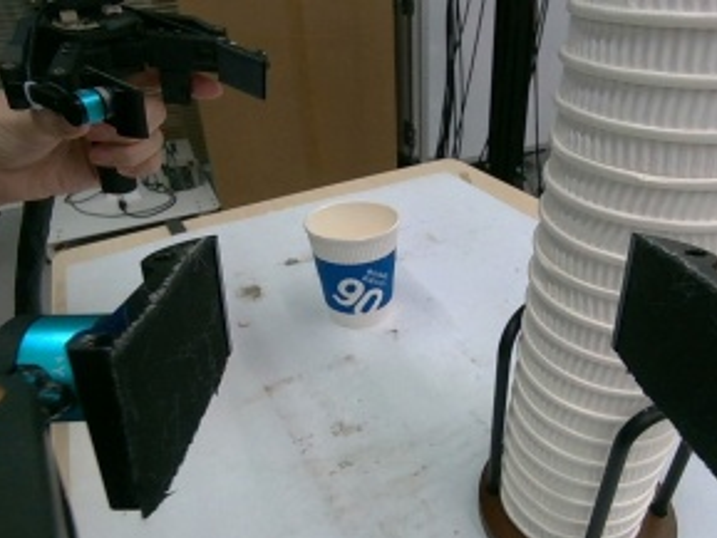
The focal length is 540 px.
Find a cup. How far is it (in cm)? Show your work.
Position in the image: (358, 303)
Edges: (352, 202), (352, 326)
Apparent span = 326 - 202 = 124 px
Physical span: about 10.8 cm
Distance from the camera = focal length * physical span / apparent span = 540 * 10.8 / 124 = 47.0 cm
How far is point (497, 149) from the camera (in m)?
1.60
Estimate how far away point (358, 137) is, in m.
2.13
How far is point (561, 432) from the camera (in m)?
0.23
